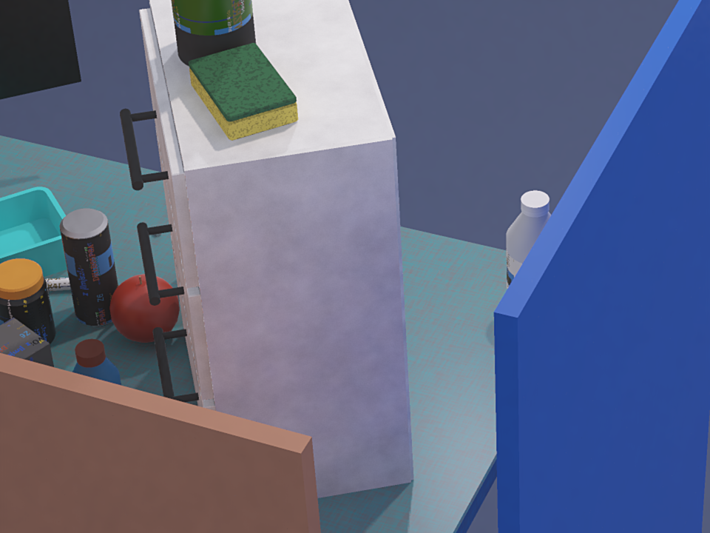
Query: Who is nearer to the camera, the sponge at (243,91) or the can at (89,265)?
a) the sponge b) the can
Result: a
Query: Estimate the distance that separates the can at (89,265) and the jar at (26,297).
a) 0.17 metres b) 0.08 metres c) 0.02 metres d) 0.04 metres
Result: b
Query: how about the jar at (26,297), is it farther than 6 metres from the camera
a) Yes b) No
Result: b
